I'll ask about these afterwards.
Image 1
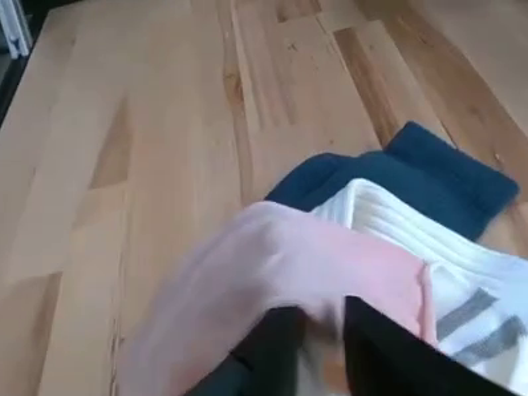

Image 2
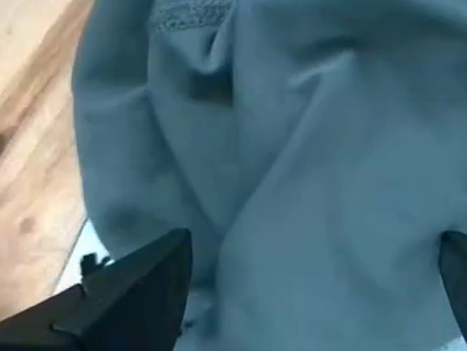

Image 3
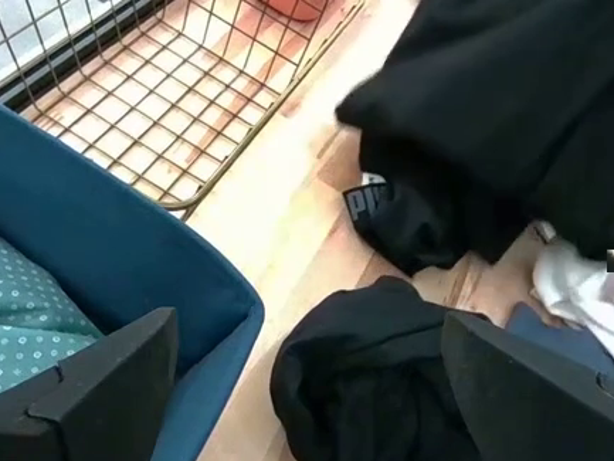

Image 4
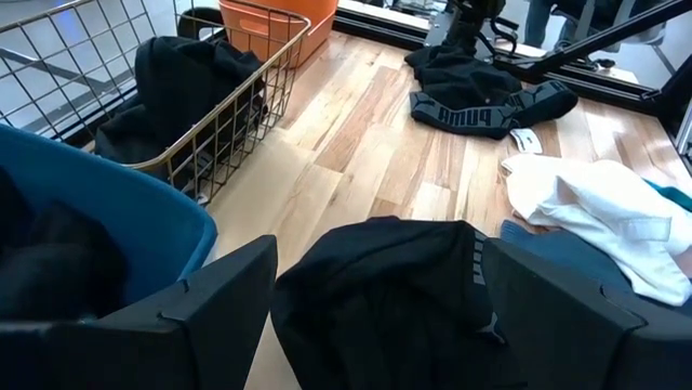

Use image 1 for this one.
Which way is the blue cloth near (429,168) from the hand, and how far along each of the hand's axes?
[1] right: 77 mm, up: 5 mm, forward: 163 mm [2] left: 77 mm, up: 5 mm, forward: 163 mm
[1] right: 77 mm, up: 5 mm, forward: 163 mm
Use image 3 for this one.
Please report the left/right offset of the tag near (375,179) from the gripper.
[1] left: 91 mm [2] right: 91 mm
[2] right: 91 mm
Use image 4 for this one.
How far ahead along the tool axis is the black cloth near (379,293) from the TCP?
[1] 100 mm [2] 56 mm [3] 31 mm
[1] 100 mm
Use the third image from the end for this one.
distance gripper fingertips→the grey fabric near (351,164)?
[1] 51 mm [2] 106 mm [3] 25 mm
[3] 25 mm
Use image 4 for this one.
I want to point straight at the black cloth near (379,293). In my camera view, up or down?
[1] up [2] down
[2] down
